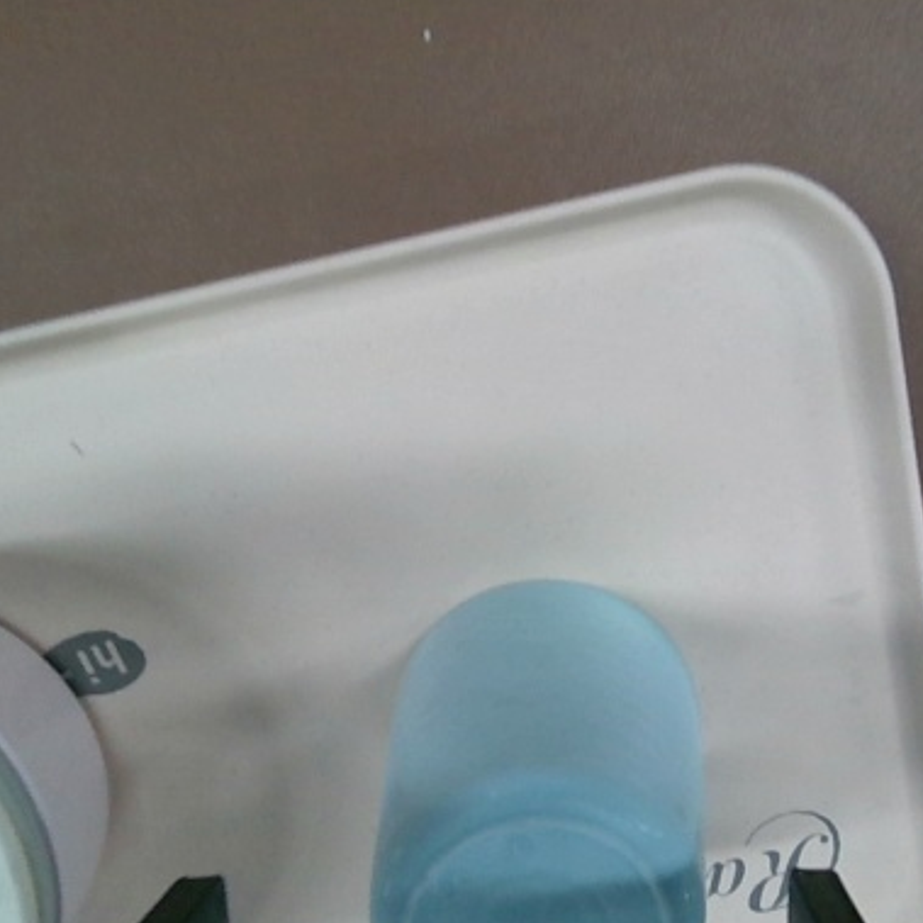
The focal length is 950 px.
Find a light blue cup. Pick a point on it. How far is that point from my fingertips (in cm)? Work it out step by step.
Where the fingertips would meet: at (513, 891), depth ~ 16.4 cm
Light blue cup: at (534, 890), depth ~ 14.7 cm
Forward = object depth - fingertip depth = 14.7 - 16.4 = -1.7 cm
Right of the fingertips ~ 0.4 cm
Down from the fingertips ~ -0.7 cm
Distance = sqrt(forward**2 + right**2 + down**2) = sqrt((-1.7)**2 + 0.4**2 + (-0.7)**2) = 1.9 cm
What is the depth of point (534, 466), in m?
0.219
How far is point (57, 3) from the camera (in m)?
0.196
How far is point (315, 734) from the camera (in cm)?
23.3
